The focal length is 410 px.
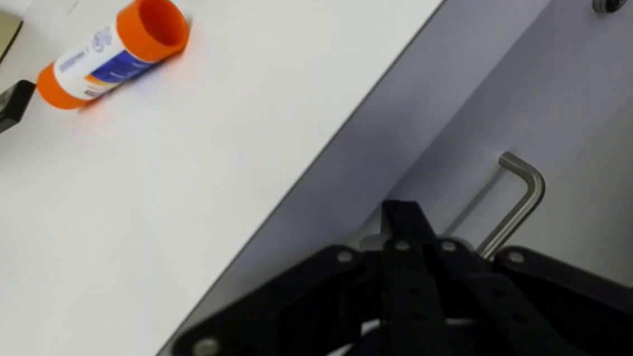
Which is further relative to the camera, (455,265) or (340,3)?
(340,3)

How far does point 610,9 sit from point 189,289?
0.709ft

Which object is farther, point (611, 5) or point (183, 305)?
point (611, 5)

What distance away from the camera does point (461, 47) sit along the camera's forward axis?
141 millimetres

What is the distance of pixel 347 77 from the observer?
139 mm

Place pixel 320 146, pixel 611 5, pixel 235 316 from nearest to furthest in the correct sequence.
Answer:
pixel 235 316 → pixel 320 146 → pixel 611 5

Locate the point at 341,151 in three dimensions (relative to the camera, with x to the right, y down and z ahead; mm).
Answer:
(8, -9, 136)

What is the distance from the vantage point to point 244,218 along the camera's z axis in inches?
5.49

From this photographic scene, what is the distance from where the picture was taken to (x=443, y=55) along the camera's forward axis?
0.139 m

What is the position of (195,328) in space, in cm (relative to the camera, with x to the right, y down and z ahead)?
(-2.7, 3.3, 9.1)

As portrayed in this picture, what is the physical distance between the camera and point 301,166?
134mm

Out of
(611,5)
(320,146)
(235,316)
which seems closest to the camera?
(235,316)

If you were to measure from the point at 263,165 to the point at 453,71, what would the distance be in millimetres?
75

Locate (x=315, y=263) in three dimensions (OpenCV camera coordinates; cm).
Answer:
(0.0, 2.4, 11.6)

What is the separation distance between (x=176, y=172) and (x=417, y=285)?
4.78 inches

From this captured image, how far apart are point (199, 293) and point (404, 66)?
0.100 metres

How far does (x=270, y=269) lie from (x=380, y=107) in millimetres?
67

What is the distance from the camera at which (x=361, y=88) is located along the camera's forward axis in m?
0.133

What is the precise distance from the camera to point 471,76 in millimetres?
151

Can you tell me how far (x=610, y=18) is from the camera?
19.5cm

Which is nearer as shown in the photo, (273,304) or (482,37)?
(273,304)

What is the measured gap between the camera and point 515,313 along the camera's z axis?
88mm

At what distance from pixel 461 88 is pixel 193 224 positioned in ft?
0.367
